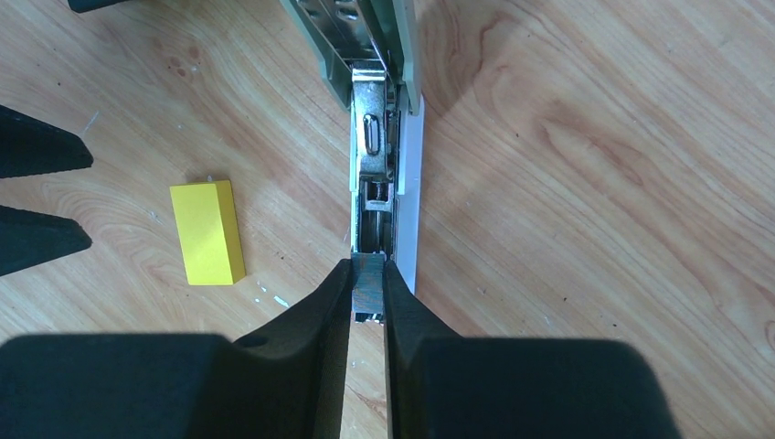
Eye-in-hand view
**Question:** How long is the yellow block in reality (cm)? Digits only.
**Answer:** 4.9

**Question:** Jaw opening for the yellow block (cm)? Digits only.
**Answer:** 2.7

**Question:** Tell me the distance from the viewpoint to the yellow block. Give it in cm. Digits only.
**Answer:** 18.2

